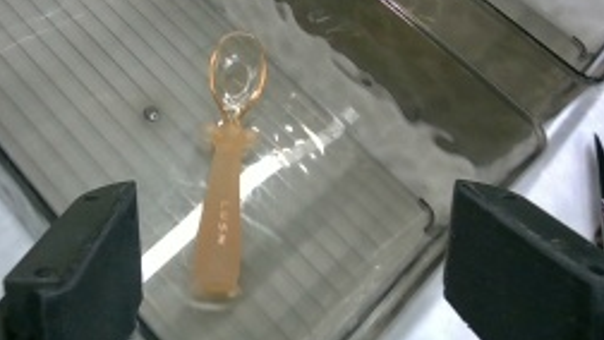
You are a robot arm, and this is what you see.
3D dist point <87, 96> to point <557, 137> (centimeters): 25.9
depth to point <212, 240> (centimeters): 20.5
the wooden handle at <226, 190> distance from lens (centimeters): 22.4
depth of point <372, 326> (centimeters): 22.4
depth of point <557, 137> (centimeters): 31.4
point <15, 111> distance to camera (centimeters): 22.1
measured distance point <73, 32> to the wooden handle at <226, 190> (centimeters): 11.6
